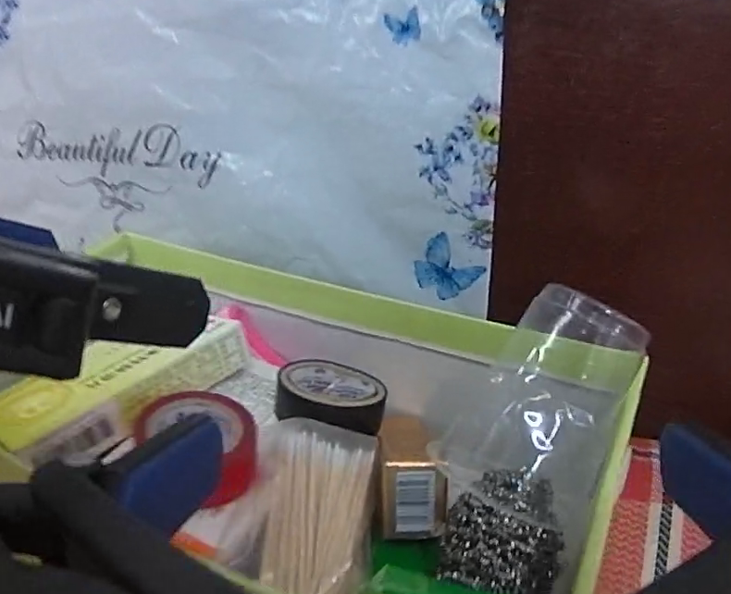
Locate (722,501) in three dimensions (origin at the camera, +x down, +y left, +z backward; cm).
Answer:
(3.5, -5.7, -9.8)

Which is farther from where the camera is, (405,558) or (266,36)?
(266,36)

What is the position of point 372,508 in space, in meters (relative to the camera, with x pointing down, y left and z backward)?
(0.080, -0.002, -0.254)

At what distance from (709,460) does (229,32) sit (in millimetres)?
328

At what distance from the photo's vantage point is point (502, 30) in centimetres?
30.5

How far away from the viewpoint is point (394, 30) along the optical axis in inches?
12.68

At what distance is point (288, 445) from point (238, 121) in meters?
0.193

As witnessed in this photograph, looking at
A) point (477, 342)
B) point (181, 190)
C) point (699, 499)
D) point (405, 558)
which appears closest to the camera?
point (699, 499)

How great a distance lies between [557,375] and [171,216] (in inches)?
9.99

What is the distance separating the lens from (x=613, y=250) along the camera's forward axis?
331 mm

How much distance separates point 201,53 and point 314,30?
0.230 ft

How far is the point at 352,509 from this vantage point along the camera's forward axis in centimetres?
24.4

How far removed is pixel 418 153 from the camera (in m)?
0.343

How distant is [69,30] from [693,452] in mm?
415

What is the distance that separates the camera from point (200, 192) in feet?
1.291

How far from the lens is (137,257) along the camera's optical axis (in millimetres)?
369

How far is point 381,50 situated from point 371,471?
0.660 ft

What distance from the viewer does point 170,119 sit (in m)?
0.382

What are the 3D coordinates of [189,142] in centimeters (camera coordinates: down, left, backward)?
(-8.8, 10.3, -38.4)

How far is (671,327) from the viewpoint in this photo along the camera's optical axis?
335 millimetres

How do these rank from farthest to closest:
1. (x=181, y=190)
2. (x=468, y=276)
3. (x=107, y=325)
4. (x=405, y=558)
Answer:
(x=181, y=190) > (x=468, y=276) > (x=405, y=558) > (x=107, y=325)

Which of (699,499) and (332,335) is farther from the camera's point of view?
(332,335)

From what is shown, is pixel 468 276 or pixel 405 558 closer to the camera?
pixel 405 558
